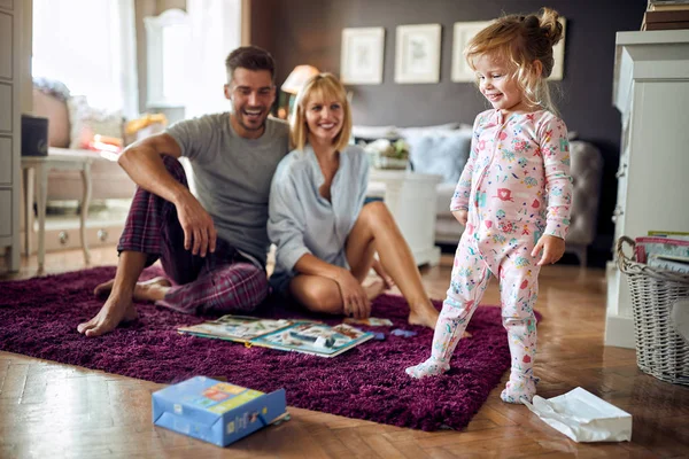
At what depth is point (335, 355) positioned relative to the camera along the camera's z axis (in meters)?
1.63

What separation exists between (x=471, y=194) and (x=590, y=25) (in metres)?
3.87

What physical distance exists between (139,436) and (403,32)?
4700mm

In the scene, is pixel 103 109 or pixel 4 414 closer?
pixel 4 414

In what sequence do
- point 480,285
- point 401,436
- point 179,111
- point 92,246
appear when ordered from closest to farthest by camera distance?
point 401,436 → point 480,285 → point 92,246 → point 179,111

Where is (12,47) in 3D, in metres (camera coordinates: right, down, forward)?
(-1.50, -0.82, 2.86)

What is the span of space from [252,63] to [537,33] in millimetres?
1063

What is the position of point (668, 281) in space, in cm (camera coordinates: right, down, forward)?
(78, 13, 153)

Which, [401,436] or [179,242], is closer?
[401,436]

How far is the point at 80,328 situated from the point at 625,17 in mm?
4364

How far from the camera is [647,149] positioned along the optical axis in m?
1.86

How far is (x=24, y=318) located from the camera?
1.92 metres

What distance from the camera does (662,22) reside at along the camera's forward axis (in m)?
1.82

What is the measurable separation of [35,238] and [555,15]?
10.5 feet

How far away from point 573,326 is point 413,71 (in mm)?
3478

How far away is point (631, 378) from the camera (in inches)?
63.7

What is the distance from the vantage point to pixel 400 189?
11.2 feet

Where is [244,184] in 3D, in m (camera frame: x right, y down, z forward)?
(-0.35, -0.16, 2.21)

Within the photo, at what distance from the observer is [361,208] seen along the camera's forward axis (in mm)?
2273

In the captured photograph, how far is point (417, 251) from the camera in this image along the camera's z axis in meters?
3.56

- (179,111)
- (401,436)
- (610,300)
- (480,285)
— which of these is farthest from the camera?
(179,111)

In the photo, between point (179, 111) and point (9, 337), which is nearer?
point (9, 337)

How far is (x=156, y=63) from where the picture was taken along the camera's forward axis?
5977 millimetres
